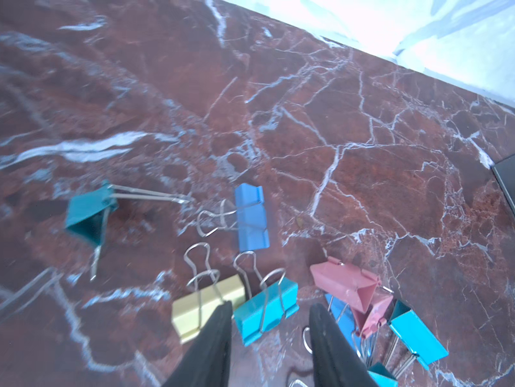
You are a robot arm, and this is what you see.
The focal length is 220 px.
For the fingertips to be even with the teal clip at column 265, row 310, the arm must advance 1.6in.
